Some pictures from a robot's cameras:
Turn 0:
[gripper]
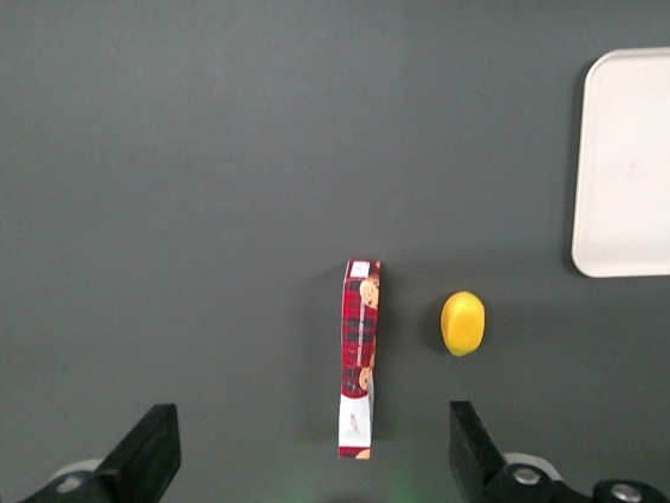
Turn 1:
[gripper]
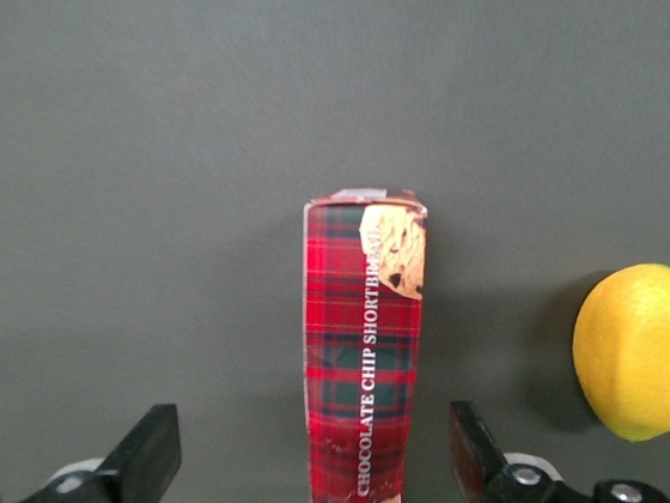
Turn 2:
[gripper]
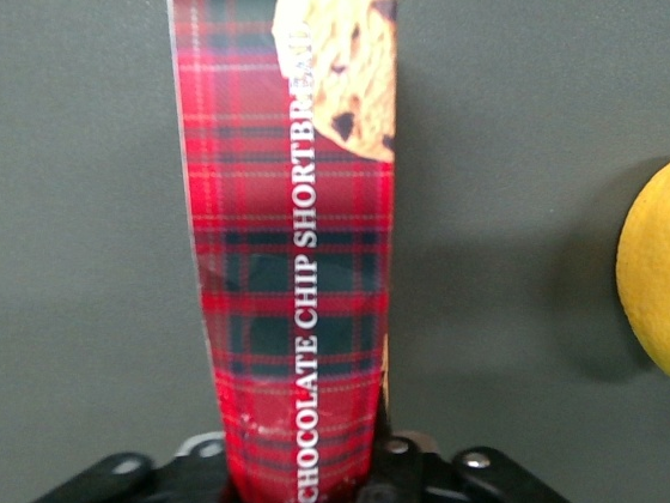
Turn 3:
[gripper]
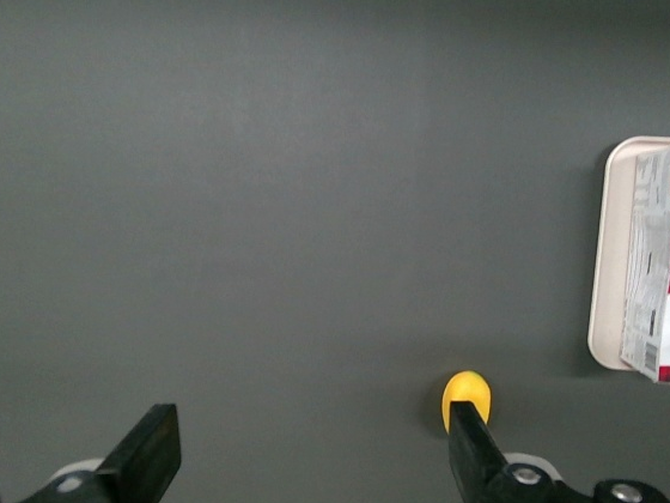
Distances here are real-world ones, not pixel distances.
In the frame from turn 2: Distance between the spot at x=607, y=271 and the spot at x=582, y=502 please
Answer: 0.103m
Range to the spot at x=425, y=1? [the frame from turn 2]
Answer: 0.154m
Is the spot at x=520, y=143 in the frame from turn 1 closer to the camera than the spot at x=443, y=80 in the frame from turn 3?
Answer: yep
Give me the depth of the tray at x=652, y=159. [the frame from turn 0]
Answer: 0.551m
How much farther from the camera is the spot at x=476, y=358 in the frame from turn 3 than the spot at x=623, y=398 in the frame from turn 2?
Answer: 0.369m
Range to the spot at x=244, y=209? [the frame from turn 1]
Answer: 0.237m
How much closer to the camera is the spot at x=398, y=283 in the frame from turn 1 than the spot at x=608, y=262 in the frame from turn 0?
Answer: 0.431m
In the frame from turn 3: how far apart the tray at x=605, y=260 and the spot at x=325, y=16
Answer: 0.430m
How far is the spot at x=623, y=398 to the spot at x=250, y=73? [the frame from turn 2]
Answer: 0.189m
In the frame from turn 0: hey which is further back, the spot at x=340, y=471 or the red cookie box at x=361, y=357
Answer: the spot at x=340, y=471
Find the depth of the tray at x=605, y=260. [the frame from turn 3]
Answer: 0.531m
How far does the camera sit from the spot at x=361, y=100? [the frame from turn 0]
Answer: 0.555m
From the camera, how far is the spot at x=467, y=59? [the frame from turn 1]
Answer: 0.221m
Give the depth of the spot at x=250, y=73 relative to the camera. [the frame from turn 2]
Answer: 0.080m
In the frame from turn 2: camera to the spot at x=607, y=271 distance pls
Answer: 0.172m
